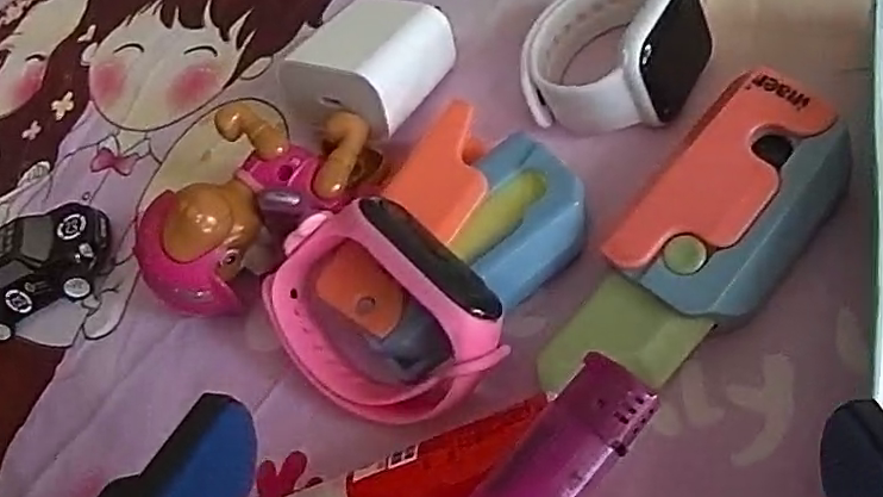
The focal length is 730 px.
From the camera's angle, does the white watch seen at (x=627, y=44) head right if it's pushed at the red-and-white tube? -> no
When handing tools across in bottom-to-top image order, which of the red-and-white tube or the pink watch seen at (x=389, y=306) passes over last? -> the pink watch
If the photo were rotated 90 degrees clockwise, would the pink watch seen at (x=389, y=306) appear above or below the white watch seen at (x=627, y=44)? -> above
